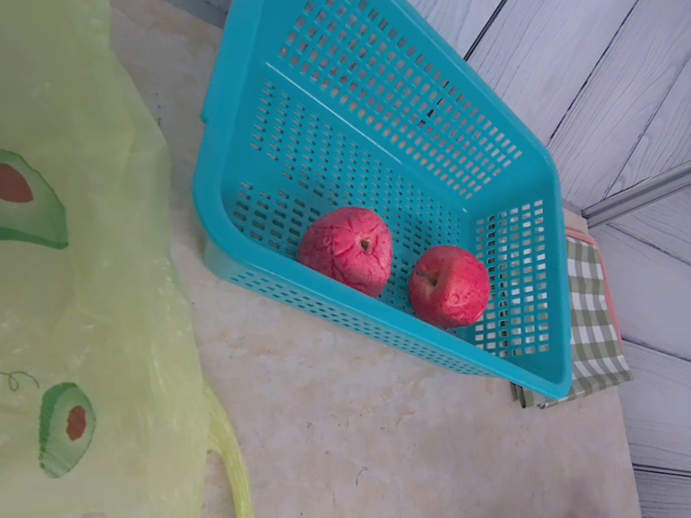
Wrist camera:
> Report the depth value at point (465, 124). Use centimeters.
44.2 centimeters
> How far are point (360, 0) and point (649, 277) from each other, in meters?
0.637 meters
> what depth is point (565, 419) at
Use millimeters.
546 millimeters
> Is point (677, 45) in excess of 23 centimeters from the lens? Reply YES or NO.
YES
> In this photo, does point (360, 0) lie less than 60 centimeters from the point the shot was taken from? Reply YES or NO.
YES
